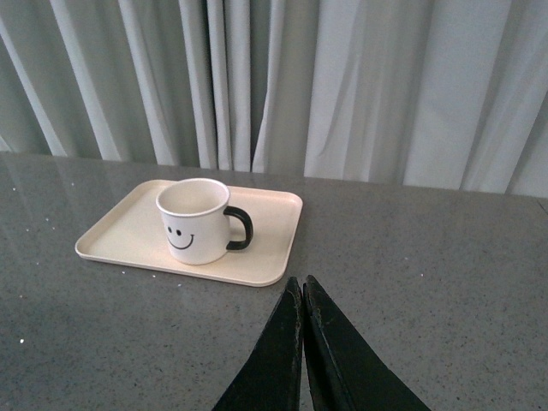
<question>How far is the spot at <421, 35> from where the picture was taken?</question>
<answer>Looks like 51.9cm.</answer>
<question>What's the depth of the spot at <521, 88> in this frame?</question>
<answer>Roughly 49.6cm.</answer>
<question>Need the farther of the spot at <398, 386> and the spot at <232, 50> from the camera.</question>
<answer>It would be the spot at <232, 50>.</answer>
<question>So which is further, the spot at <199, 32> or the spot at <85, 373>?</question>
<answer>The more distant is the spot at <199, 32>.</answer>
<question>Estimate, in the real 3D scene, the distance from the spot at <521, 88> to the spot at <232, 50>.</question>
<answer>Straight line: 44.9cm.</answer>
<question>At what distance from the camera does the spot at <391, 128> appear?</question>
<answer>61.1cm, roughly.</answer>
